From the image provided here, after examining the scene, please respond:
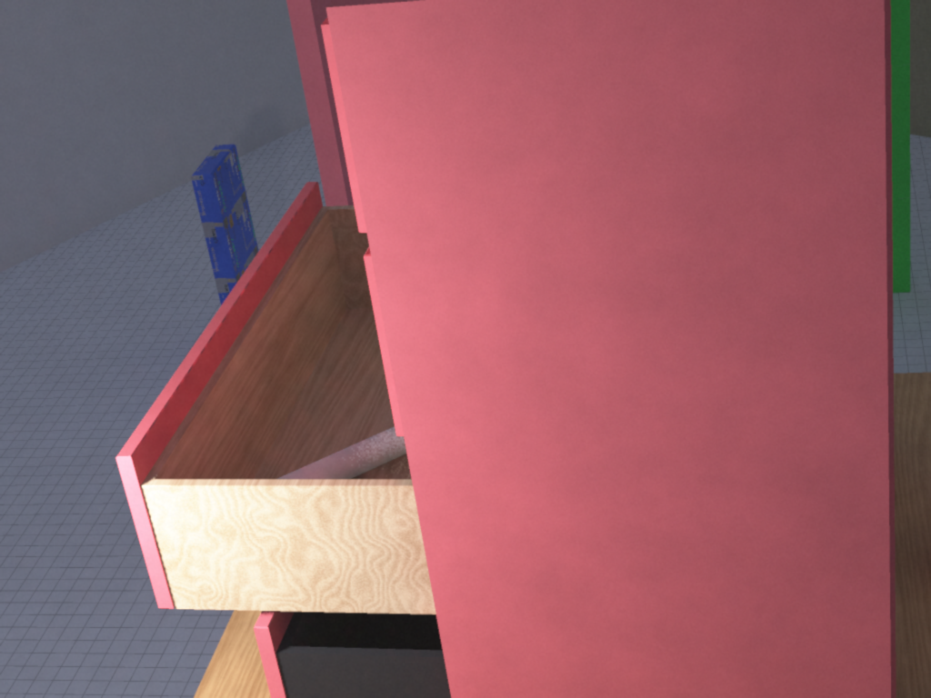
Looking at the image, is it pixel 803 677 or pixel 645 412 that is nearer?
pixel 645 412

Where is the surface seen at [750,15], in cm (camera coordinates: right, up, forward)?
(15.7, 18.3, 87.9)

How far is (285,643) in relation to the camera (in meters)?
1.225

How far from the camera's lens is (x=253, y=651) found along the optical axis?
4.673 feet

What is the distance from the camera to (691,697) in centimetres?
113.1

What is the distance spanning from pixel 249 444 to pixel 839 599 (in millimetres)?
524

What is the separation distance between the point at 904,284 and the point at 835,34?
294.7 cm

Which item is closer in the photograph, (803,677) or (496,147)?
(496,147)

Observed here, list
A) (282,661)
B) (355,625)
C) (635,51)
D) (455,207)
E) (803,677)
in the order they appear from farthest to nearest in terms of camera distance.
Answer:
(355,625)
(282,661)
(803,677)
(455,207)
(635,51)

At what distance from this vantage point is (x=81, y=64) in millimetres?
4570

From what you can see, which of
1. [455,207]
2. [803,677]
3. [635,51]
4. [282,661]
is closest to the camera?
[635,51]

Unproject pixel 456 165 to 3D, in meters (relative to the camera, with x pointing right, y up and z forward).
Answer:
(-0.005, 0.110, 0.960)

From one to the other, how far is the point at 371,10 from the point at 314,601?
0.467m

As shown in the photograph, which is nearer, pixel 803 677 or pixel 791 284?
pixel 791 284

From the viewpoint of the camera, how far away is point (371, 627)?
140.6 cm

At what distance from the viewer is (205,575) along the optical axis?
119.2 cm

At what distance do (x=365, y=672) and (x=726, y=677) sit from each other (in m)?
0.275

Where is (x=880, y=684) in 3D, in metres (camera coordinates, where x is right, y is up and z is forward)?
(0.283, -0.229, 1.092)

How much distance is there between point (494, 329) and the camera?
1.012 m

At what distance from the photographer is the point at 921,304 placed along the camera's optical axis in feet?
12.007

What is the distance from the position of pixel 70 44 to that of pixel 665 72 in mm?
3891

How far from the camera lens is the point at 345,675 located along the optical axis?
1215 mm

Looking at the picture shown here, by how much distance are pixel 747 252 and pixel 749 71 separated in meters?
0.113
